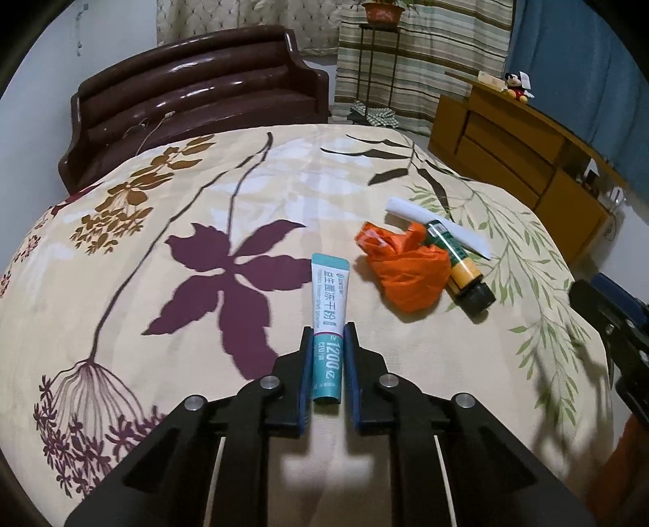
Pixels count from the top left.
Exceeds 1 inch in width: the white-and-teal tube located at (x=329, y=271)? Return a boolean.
False
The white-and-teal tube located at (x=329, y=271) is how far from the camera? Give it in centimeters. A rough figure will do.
14 centimeters
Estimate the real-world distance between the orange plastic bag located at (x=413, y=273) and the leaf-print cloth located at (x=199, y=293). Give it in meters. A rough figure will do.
0.13 meters
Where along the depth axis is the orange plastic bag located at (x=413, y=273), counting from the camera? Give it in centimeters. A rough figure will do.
13 centimeters
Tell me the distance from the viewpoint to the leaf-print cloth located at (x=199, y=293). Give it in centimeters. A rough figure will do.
14 centimeters
